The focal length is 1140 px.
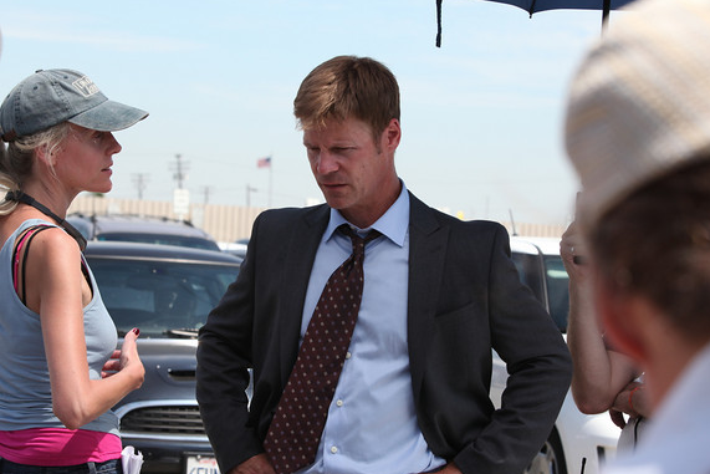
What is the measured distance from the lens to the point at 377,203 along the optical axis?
344 centimetres

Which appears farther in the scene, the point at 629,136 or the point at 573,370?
the point at 573,370

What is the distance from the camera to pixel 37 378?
124 inches

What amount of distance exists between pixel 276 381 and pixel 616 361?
1052mm

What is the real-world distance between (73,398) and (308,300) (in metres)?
0.77

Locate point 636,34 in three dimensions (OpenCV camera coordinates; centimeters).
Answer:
(23, -16, 93)

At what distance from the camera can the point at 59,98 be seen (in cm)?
329

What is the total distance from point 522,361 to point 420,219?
52 cm

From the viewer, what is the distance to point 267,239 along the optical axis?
3.55 meters

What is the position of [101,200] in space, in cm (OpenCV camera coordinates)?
(-1285, -183, 5728)

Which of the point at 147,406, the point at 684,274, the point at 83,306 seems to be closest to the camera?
the point at 684,274

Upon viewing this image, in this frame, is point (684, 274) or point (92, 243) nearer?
point (684, 274)

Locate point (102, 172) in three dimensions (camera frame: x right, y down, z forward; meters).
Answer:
(-0.77, -0.20, 3.44)

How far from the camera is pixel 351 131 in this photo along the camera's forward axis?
133 inches

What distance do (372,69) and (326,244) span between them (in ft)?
1.81

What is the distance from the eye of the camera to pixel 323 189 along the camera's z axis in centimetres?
338

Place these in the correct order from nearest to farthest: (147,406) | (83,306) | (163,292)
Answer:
(83,306), (147,406), (163,292)

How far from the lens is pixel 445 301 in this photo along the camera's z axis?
3.29 m

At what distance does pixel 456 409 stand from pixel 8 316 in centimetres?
128

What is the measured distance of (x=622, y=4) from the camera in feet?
15.4

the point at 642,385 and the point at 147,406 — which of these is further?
the point at 147,406

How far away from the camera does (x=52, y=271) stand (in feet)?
9.72

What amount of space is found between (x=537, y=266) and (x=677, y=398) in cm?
793
